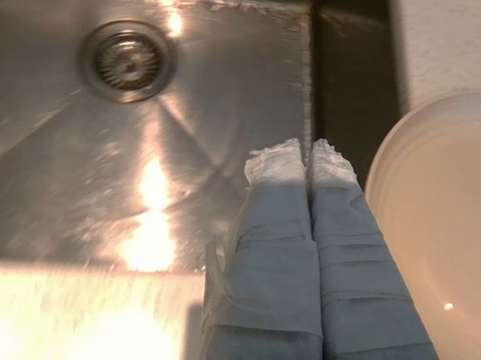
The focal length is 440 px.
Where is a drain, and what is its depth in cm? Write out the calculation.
Location: (126, 55)
Edges: (83, 61), (171, 61)
Apparent size = 171 - 83 = 88 px
Real size ≈ 10.9 cm
Depth = focal length * real size / apparent size = 440 * 10.9 / 88 = 54.5 cm
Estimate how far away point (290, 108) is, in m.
0.555
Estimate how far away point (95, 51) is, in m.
0.544
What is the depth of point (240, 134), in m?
0.537
